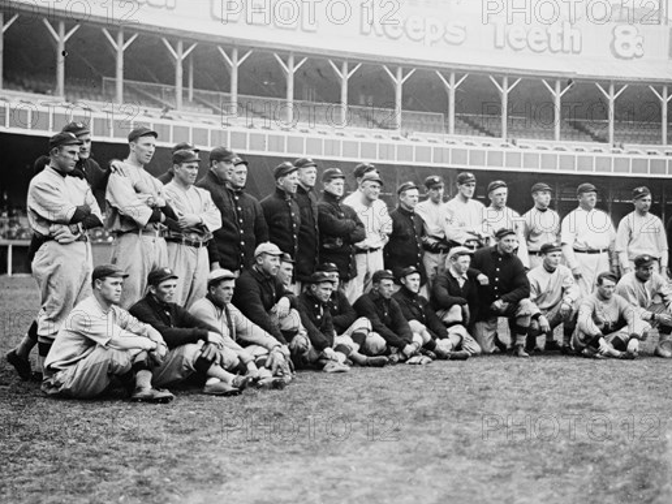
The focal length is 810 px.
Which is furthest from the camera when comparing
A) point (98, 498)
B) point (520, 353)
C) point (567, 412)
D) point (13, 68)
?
point (13, 68)

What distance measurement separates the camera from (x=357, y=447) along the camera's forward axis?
478 centimetres

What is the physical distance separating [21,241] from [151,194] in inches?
663

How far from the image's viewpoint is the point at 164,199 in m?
7.28

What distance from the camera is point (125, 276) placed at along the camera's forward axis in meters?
6.37

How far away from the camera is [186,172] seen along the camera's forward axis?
767cm

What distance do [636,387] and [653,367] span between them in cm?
142

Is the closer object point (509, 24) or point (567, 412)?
point (567, 412)

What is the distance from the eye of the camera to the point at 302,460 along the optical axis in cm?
454

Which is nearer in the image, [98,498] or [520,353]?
[98,498]

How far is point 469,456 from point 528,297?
515 cm

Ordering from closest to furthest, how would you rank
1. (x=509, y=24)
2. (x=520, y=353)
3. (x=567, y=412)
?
(x=567, y=412), (x=520, y=353), (x=509, y=24)

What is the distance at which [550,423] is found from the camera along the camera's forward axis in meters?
5.24

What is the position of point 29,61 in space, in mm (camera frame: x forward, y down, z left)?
(29035, -6777, 10931)

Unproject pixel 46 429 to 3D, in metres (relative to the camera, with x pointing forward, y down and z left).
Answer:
(5.28, 1.15, 1.88)

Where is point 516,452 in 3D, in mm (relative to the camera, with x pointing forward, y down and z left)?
(4568, 1137, -1022)

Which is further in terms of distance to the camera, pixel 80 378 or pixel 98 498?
pixel 80 378

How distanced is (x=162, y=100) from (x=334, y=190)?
21317mm

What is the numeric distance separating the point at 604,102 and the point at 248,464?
34458mm

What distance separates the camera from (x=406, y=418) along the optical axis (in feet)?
18.0

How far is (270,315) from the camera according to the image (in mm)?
7733

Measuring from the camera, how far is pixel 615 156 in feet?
101

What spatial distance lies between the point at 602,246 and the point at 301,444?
6.85 m
